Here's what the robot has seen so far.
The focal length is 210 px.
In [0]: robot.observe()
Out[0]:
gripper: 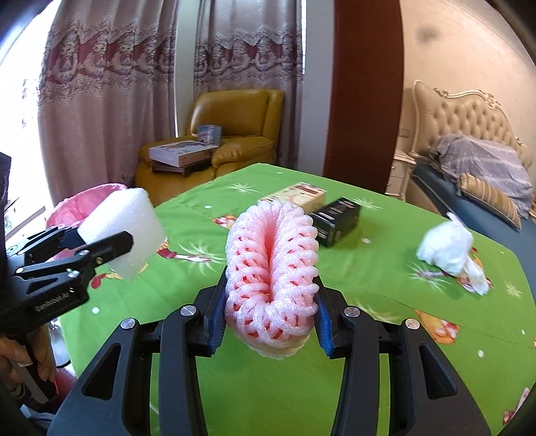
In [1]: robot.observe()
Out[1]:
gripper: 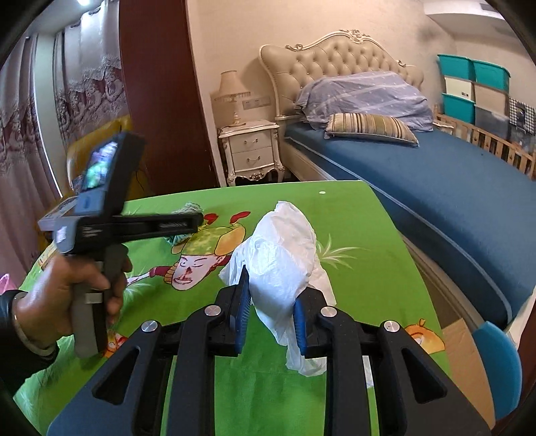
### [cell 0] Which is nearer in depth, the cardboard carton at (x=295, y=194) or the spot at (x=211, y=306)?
the spot at (x=211, y=306)

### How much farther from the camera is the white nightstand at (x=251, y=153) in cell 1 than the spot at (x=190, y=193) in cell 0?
113.3 centimeters

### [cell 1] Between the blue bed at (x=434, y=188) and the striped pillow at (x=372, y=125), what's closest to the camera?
the blue bed

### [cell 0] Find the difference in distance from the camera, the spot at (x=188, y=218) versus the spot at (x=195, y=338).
26.8 centimeters

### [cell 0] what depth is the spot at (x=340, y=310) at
7.6 centimeters

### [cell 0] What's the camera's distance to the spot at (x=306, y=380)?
12.9 centimeters

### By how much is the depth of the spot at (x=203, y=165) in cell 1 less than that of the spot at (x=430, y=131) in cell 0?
56.7 centimeters

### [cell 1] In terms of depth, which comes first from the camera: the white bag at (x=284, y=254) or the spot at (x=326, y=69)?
the white bag at (x=284, y=254)

